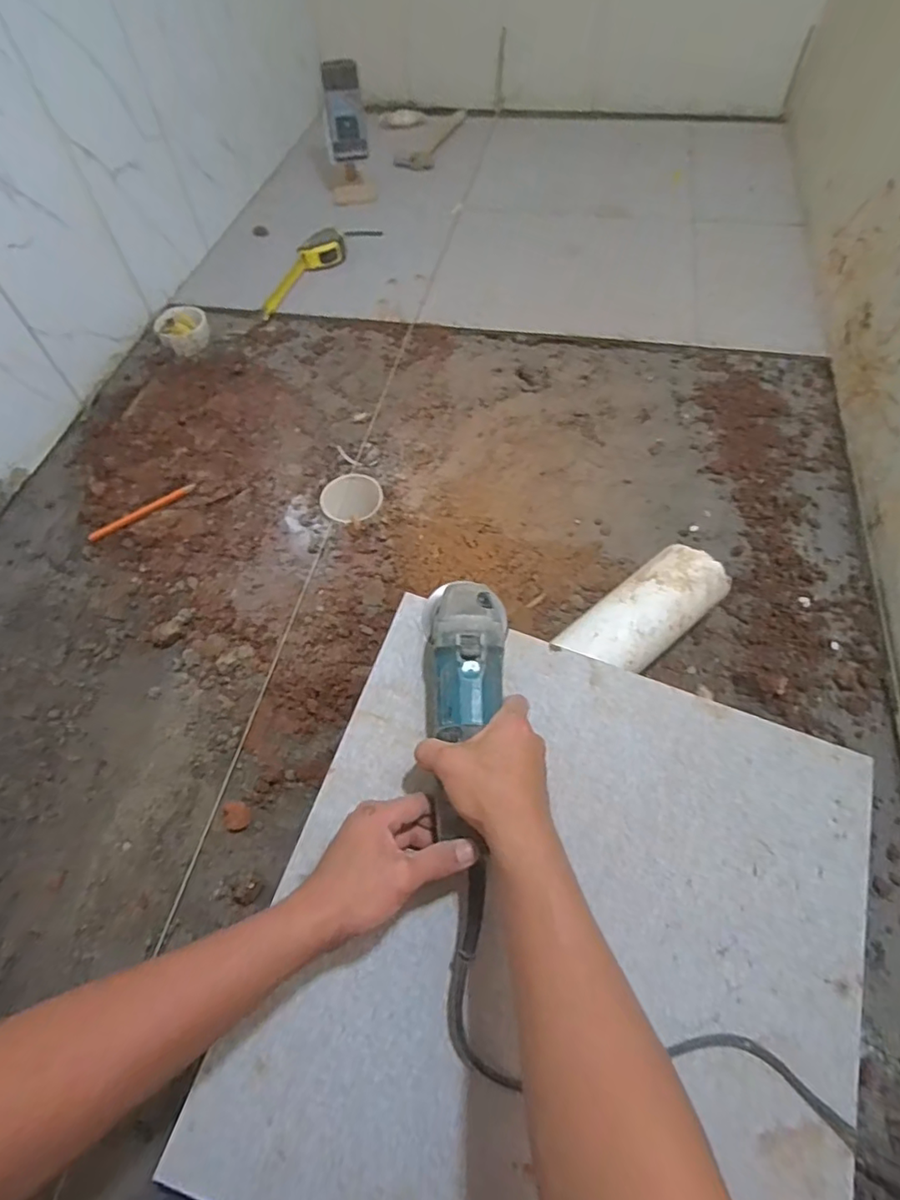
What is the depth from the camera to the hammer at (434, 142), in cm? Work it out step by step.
Edges: (395, 167), (466, 113)
Real span across the line of sight ≈ 23.1 cm
Apparent span = sqrt((466 - 395)^2 + (167 - 113)^2) = 89 px
Focal length ≈ 570 px
Distance from the camera = focal length * real span / apparent span = 570 * 23.1 / 89 = 147.9 cm
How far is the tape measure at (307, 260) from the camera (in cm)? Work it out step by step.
Edges: (262, 309), (345, 245)
Real span across the line of sight ≈ 20.8 cm
Apparent span = sqrt((345 - 262)^2 + (309 - 245)^2) = 105 px
Distance from the camera = focal length * real span / apparent span = 570 * 20.8 / 105 = 112.9 cm
